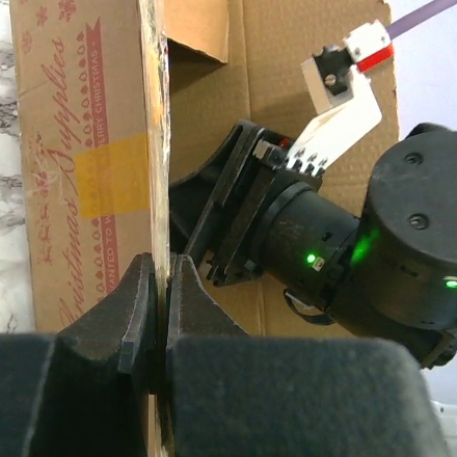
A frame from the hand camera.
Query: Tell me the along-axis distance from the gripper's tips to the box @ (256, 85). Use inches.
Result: 8.0 inches
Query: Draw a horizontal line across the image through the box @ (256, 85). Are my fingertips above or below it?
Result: below
